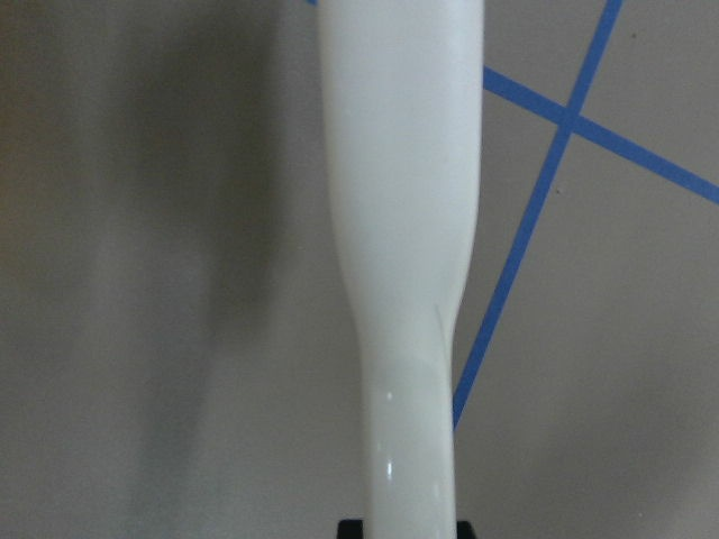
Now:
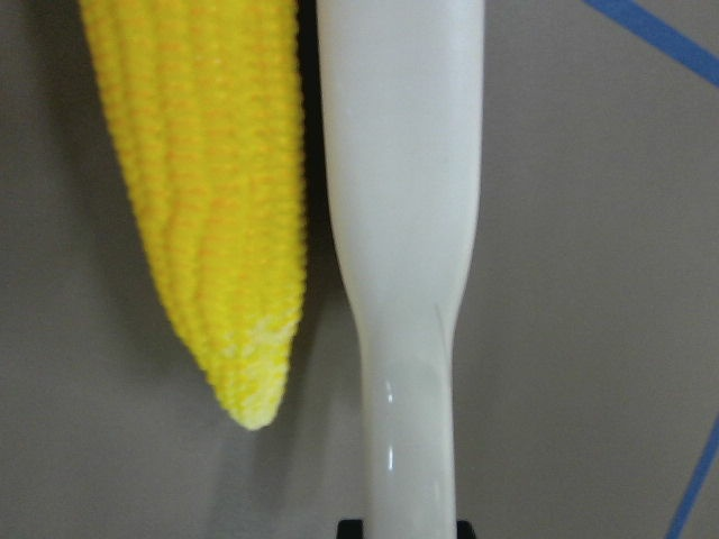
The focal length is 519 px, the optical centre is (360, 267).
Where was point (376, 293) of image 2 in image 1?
moved
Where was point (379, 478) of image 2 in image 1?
moved
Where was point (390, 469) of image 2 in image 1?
moved
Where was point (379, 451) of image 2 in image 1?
moved
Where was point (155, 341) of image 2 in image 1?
out of view
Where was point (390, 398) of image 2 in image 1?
moved
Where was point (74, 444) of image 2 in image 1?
out of view
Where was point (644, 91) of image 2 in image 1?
hidden
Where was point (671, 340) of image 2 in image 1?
hidden
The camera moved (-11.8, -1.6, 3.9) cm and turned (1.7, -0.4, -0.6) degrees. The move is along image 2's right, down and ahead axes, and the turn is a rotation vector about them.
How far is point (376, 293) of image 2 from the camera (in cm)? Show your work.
Match in image 1: it moved, so can't triangulate
Depth ≈ 12.3 cm
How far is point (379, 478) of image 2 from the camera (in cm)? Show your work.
Match in image 1: it moved, so can't triangulate
Depth ≈ 12.3 cm
